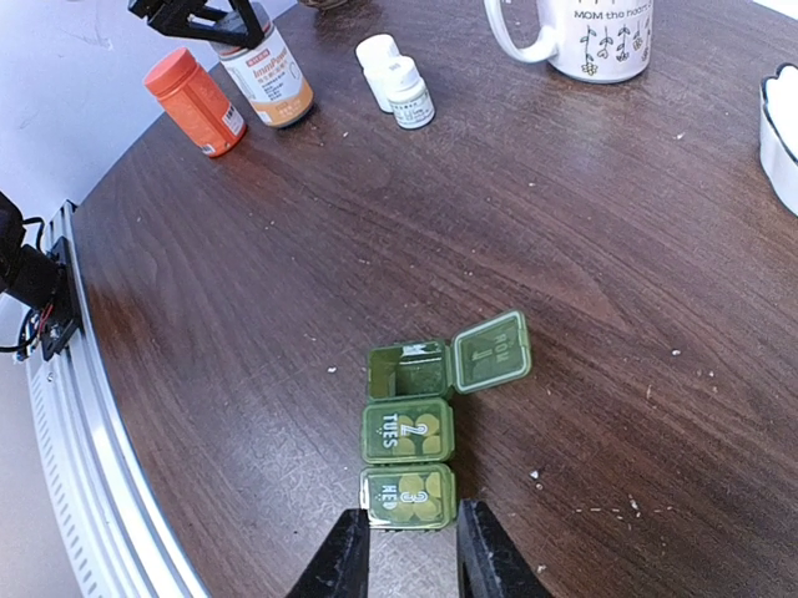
(1) If the small white bottle near <403, 84> had been mistakenly moved to exactly where the mug near <594, 40> is, which way would it need to go back in the image, right or left?
Solution: left
(2) Counting items across the picture from one side, which side, right or left, should you count from for the small white bottle near <403, 84> to be counted after the mug near <594, 40>?
Solution: right
